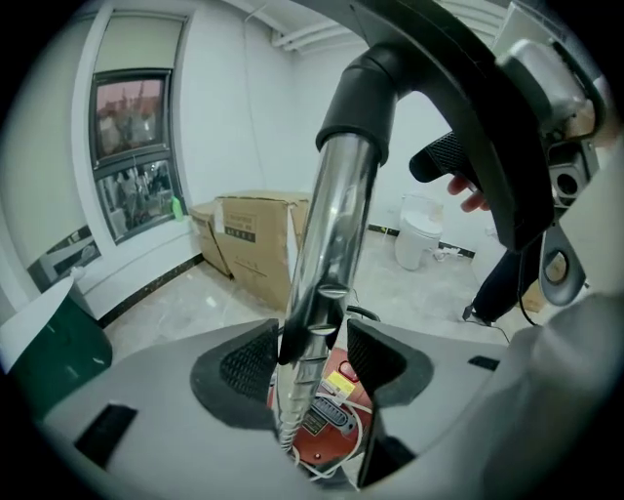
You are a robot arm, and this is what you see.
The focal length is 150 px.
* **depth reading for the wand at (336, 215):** 2.7 in
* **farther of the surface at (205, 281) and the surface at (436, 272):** the surface at (436, 272)
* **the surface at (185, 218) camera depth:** 42.0 in
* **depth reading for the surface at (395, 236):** 72.0 in
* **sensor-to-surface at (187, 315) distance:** 29.2 in
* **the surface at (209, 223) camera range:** 31.3 in
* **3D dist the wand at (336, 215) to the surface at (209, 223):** 39.3 in
